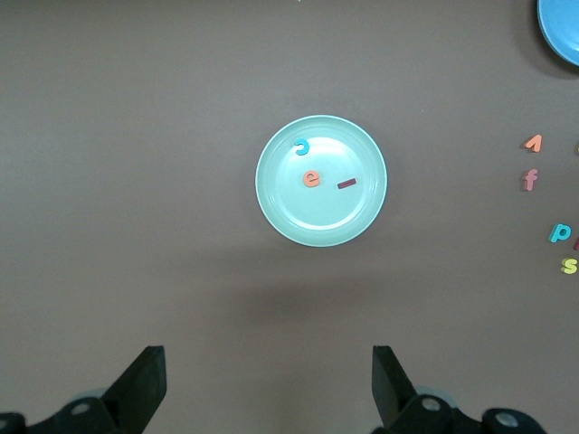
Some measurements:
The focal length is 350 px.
**Compute the depth of the point at 487,28 in camera coordinates.
[A] 0.244 m [B] 0.515 m**
B

**Depth estimate for the point at 44,60, please.
[A] 0.995 m [B] 0.531 m [C] 0.284 m**
B

**Where along the depth axis is the point at 272,125, counting from the camera?
[A] 1.035 m [B] 0.540 m**
B

**I want to know how far the point at 15,76 is from the camera.
[A] 0.536 m [B] 0.924 m**
A

**How far is the point at 346,224 from the point at 15,76?
[A] 0.558 m [B] 0.327 m**
A

**what is distance of the point at 346,224 to the camera
[A] 0.332 m [B] 0.549 m**
B

**The point at 100,62: more than 0.81 m from the lens or not?
[A] No [B] Yes**
A

**Estimate the true distance between the point at 100,62 and the point at 230,26.
[A] 0.206 m [B] 0.058 m [C] 0.109 m [D] 0.390 m**
A

